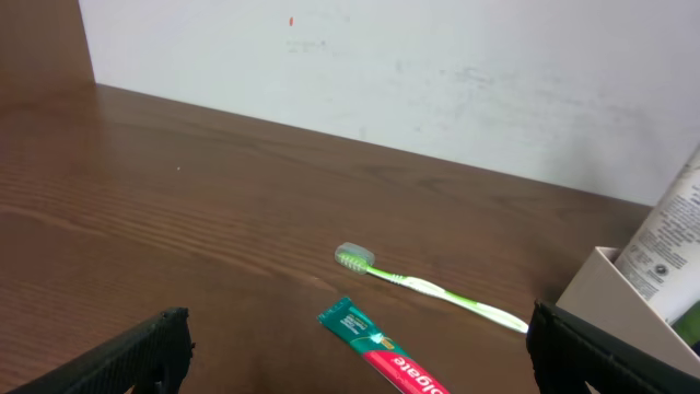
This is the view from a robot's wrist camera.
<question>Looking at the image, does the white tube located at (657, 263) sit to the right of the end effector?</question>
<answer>yes</answer>
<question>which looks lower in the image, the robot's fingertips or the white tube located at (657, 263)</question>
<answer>the robot's fingertips</answer>
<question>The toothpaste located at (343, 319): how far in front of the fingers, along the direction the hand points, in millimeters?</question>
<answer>146</answer>
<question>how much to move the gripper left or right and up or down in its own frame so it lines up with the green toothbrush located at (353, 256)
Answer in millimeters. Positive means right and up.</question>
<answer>[2, -136]</answer>
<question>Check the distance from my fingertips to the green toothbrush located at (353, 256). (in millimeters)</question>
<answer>260</answer>
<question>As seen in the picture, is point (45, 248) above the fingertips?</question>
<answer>yes</answer>
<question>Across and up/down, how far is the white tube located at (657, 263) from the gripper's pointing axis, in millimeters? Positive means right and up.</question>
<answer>[212, -75]</answer>
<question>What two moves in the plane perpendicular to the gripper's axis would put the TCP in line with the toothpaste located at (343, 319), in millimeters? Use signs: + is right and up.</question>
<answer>[-6, -144]</answer>
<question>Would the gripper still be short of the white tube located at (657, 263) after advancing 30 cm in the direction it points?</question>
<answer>no</answer>
